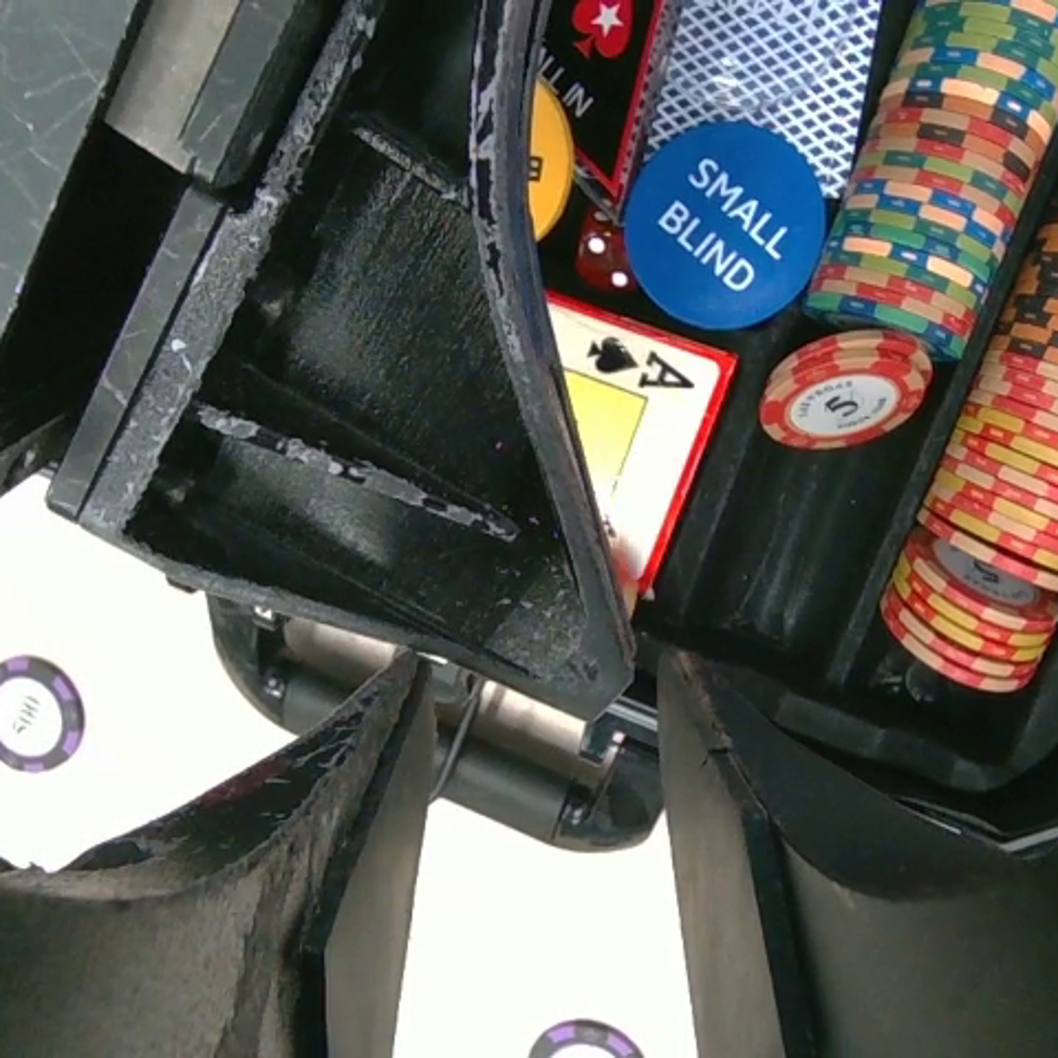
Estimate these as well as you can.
the blue button @ (728, 214) est. width - 48 mm
the blue button @ (728, 214) depth value - 229 mm
